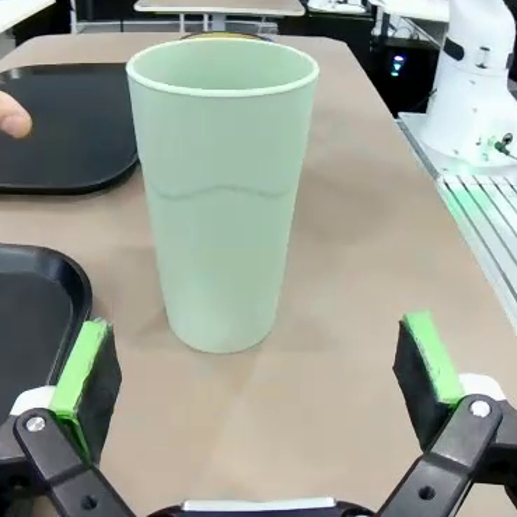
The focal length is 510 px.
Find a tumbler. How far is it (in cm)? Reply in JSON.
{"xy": [220, 194], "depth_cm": 21.5}
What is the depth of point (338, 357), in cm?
28.2
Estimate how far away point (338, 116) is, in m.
0.59
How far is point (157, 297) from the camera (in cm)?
31.8
